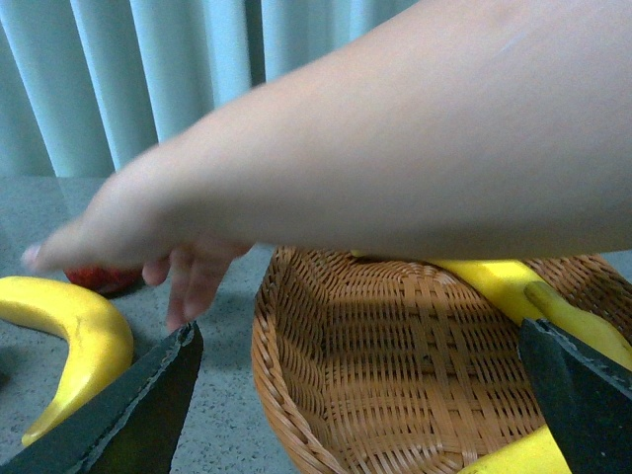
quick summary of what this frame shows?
A person's arm reaches across a wicker basket with yellow fruit in it, with a banana and a red object on the grey surface to the left and dark gripper fingers at the edges.
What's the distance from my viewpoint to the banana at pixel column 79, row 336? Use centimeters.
Estimated at 27.2 cm.
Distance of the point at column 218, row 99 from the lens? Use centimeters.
It's about 59.3 cm away.
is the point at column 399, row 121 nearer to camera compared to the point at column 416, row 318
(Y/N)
Y
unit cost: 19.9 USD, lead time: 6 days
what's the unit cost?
19.9 USD
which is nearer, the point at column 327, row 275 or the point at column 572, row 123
The point at column 572, row 123 is the nearer one.
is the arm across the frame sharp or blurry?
blurry
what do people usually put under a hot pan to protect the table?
a trivet
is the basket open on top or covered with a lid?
open on top
